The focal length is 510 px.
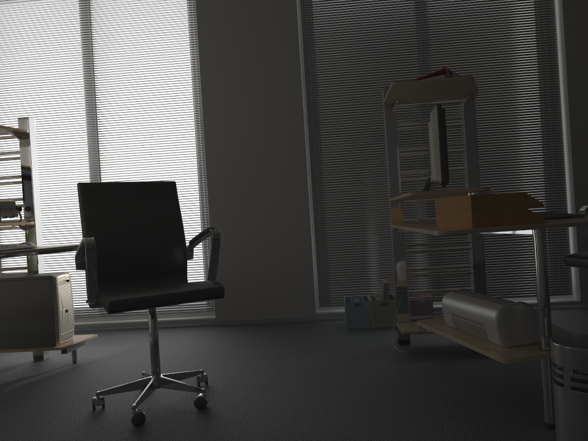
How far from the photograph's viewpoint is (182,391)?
247cm

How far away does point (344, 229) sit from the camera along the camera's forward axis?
4.04 metres

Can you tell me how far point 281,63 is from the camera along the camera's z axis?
400cm

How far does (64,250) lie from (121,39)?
2026 millimetres

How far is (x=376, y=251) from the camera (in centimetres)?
402

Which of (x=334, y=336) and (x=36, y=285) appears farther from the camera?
(x=334, y=336)

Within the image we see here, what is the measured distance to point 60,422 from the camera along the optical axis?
7.10ft

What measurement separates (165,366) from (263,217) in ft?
4.83

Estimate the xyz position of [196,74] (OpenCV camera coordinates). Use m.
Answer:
(-0.79, -1.18, 4.11)

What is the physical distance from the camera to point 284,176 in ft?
13.1

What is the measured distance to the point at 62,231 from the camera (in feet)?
13.8

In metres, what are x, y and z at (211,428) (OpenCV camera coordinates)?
(-0.32, 0.82, 2.00)

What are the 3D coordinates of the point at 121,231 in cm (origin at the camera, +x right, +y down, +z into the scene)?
(-84, 5, 248)

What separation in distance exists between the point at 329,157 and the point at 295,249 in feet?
2.55

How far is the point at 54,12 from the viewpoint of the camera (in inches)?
170

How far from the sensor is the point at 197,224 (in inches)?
167

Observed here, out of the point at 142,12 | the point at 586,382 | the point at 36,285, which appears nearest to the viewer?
the point at 586,382

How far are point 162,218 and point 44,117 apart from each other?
243 cm

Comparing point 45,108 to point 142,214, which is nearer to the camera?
point 142,214

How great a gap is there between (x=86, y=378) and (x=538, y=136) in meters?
3.57

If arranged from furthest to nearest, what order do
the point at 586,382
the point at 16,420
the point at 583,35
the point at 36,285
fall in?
the point at 583,35 > the point at 36,285 > the point at 16,420 > the point at 586,382

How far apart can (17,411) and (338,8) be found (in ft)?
11.4
